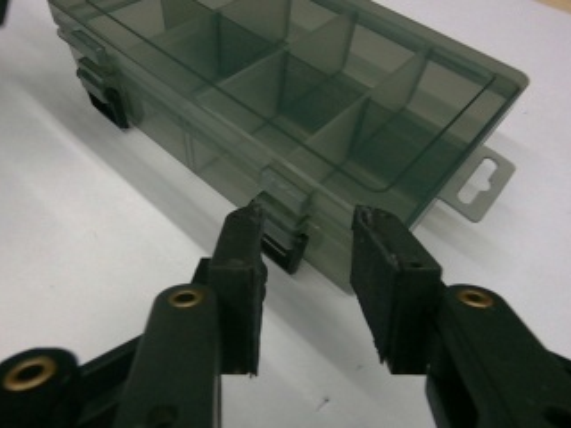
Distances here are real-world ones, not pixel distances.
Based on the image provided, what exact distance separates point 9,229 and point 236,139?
0.359 ft

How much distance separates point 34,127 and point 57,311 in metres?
0.108

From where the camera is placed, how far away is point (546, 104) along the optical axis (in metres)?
0.253

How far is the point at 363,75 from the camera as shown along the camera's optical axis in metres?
0.245

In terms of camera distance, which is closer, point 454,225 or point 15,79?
point 454,225

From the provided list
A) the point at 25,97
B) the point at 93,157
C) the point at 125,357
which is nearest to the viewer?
the point at 125,357

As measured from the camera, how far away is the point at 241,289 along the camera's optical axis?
0.238ft

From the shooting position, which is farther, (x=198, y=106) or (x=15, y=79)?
(x=15, y=79)

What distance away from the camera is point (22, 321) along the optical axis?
14.3 cm

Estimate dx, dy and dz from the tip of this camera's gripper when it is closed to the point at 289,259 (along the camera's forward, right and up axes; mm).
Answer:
(40, -4, -11)

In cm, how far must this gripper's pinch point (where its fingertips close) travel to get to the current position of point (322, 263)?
4.9

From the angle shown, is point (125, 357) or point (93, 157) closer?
point (125, 357)

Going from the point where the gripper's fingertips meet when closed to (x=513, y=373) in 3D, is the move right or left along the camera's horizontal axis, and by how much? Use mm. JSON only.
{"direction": "right", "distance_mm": 24}

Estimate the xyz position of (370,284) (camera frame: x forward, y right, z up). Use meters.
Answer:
(0.083, 0.018, -0.015)

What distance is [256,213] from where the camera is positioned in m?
0.097

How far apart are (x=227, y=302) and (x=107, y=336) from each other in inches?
3.69

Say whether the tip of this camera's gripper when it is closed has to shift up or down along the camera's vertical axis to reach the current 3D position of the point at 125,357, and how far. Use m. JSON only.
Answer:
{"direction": "down", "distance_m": 0.018}

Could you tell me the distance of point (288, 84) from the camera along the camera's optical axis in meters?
0.202

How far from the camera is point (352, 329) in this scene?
0.506 ft

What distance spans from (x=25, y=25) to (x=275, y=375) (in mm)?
274

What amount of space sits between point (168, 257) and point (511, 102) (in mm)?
170

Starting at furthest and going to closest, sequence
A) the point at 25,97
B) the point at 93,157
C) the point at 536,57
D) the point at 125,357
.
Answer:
the point at 536,57, the point at 25,97, the point at 93,157, the point at 125,357

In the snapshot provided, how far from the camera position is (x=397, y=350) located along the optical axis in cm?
7.5

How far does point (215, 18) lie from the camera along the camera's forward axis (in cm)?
20.4

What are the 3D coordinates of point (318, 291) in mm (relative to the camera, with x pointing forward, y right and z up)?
(162, 14, -32)

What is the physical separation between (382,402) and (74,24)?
0.685ft

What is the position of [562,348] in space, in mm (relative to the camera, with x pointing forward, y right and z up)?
(158, 112, -54)
